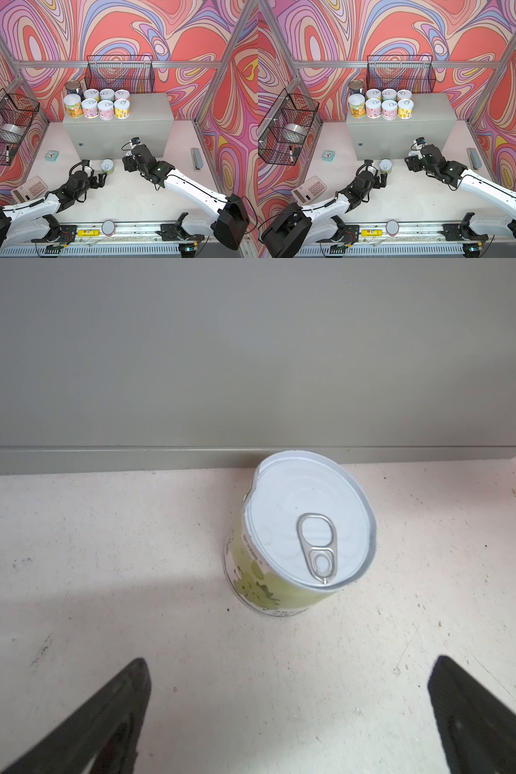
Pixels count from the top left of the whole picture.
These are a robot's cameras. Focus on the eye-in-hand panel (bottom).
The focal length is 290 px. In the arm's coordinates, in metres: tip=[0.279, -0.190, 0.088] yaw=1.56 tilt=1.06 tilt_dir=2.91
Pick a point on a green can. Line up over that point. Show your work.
Green can: pixel (303, 530)
Going straight down, the gripper lands at: (234, 688)
Offset right in the image: about 0.014 m
Offset up in the image: about 0.061 m
Image right, in the arm's axes = (cos(yaw), sin(yaw)) = (cos(1.56), sin(1.56)) = (0.011, 1.000)
Image up, in the arm's axes = (-sin(yaw), cos(yaw)) = (-1.000, 0.011)
Move = offset right * image right + offset up * image up = 0.014 * (0.011, 1.000) + 0.061 * (-1.000, 0.011) = (-0.061, 0.015) m
New position = tip + move = (0.279, -0.190) + (-0.061, 0.015) = (0.218, -0.175) m
Length of the move = sqrt((-0.061)^2 + 0.015^2) = 0.063 m
Already lined up (within 0.02 m)? 0.063 >= 0.02, so no
